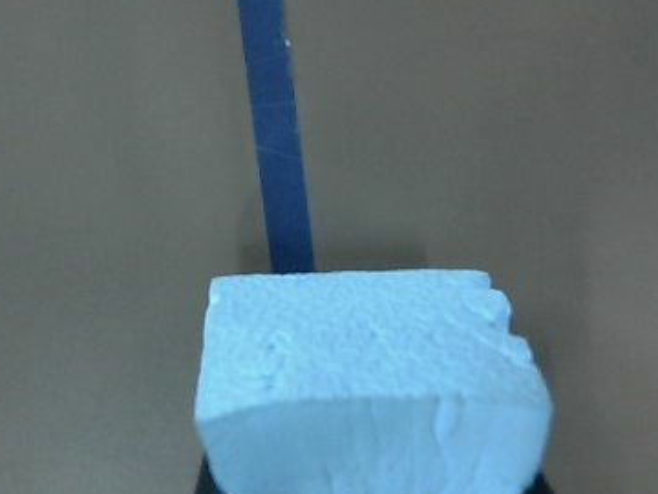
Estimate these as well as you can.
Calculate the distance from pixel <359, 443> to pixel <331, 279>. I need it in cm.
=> My estimate is 4.1 centimetres.
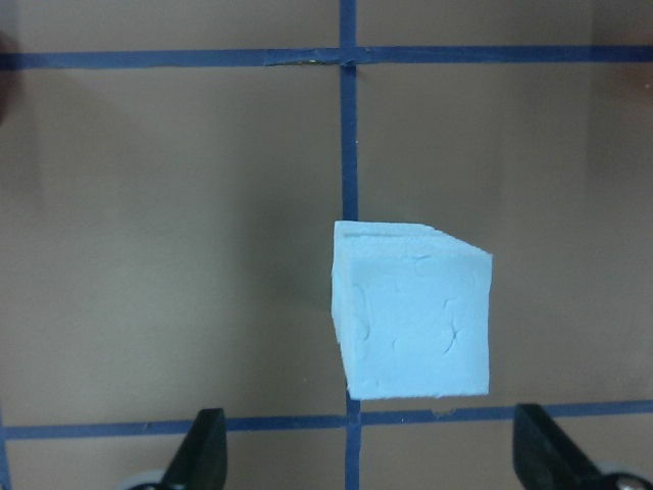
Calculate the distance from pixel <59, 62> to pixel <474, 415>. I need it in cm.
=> My estimate is 34.9 centimetres.
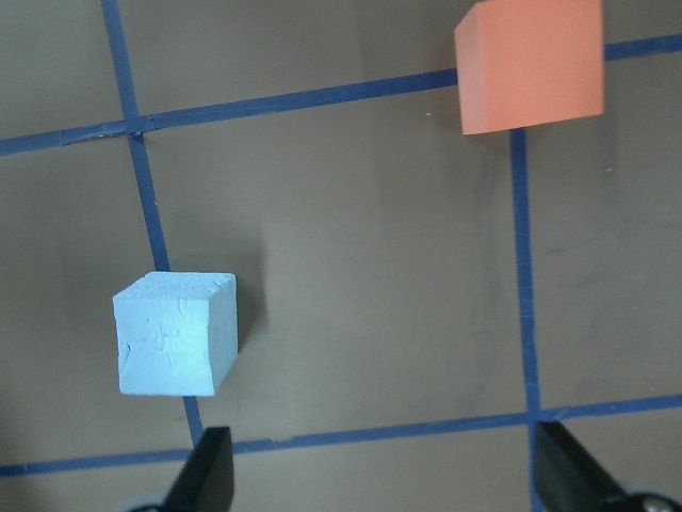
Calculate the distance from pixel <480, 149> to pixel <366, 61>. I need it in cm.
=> My estimate is 9.0 centimetres.
